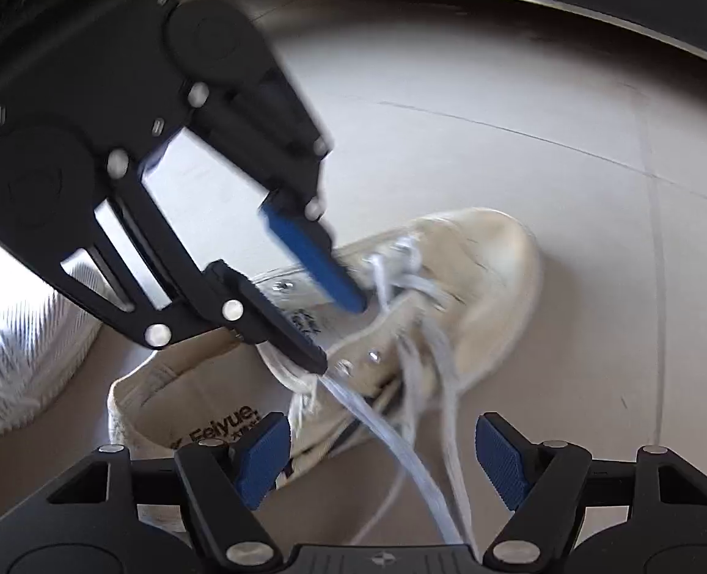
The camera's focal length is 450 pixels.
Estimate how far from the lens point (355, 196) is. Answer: about 379 mm
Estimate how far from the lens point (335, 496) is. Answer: about 227 mm
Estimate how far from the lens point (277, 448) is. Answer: about 114 mm
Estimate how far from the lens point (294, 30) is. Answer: about 649 mm
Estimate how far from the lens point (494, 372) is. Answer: about 267 mm
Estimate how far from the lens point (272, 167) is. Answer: about 161 mm
